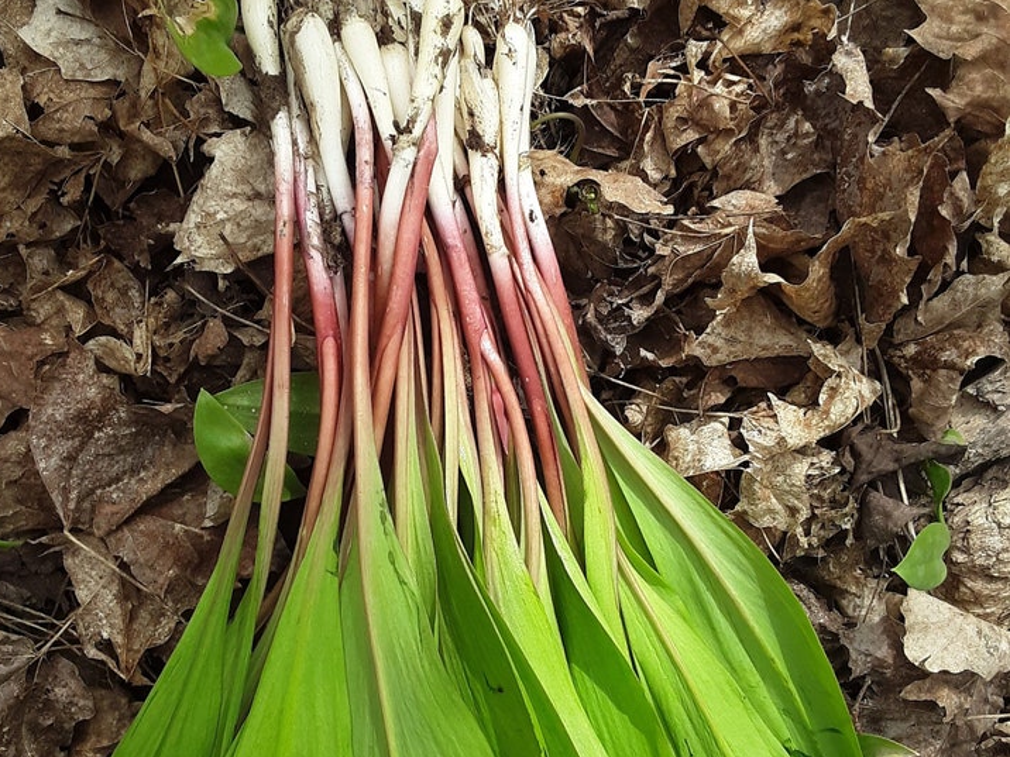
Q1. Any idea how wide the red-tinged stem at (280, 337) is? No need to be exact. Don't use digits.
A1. seven millimetres

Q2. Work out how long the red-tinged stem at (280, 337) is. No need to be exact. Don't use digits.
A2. one hundred fifty-one millimetres

